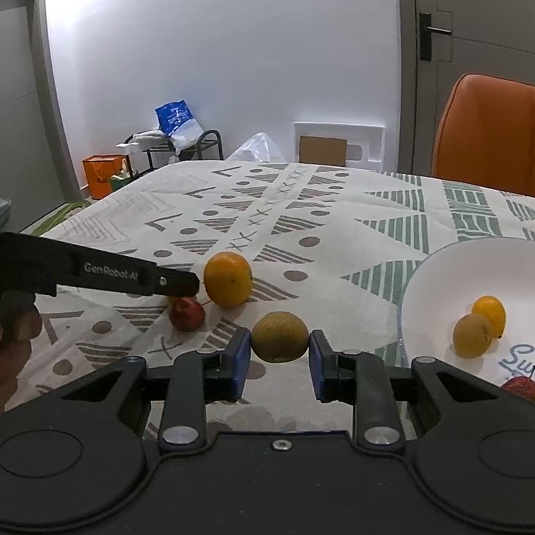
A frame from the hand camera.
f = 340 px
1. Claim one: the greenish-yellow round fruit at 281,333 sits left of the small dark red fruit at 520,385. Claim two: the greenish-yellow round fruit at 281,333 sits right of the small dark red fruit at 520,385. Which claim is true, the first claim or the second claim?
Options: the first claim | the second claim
the first claim
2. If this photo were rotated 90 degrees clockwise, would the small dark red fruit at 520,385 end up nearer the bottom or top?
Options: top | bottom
bottom
